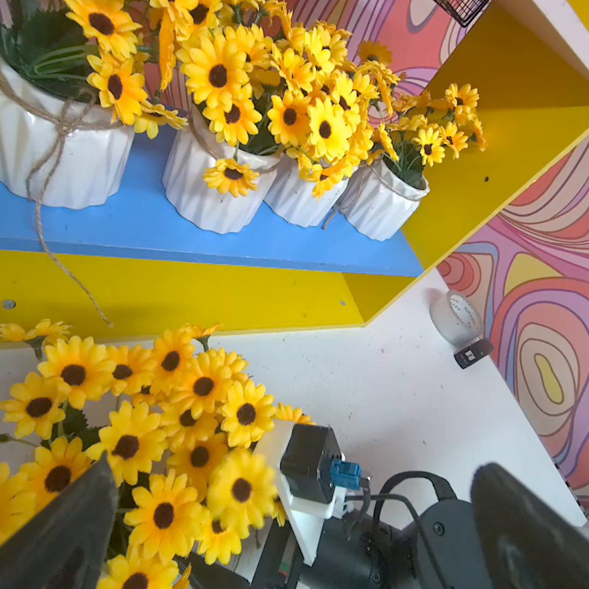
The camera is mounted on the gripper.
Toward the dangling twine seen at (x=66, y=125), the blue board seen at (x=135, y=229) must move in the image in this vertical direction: up.
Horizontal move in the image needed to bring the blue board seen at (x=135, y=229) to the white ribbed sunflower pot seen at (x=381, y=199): right.
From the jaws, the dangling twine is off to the left as seen in the photo.
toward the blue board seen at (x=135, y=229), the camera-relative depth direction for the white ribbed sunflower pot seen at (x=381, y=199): closer
